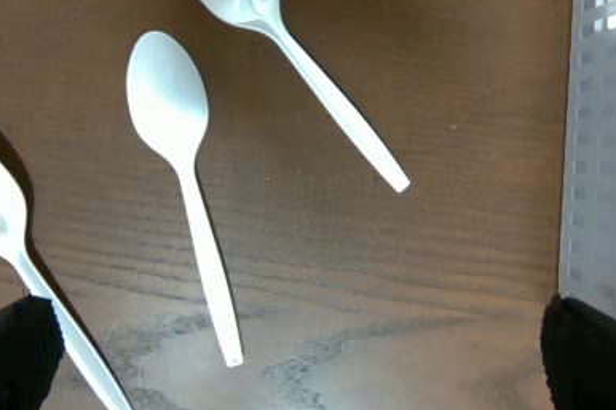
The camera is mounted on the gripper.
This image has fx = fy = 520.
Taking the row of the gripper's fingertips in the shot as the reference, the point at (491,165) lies above it.
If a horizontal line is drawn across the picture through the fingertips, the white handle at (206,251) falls above it.
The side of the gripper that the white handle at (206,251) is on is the left.
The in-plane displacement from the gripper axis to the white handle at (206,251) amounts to 0.043 m to the left and 0.088 m down.
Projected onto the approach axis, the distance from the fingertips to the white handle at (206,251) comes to 0.135 m.
